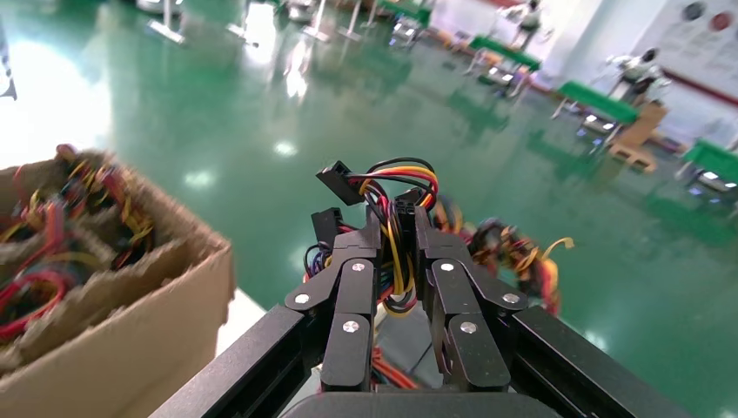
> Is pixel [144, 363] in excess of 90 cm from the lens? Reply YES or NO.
NO
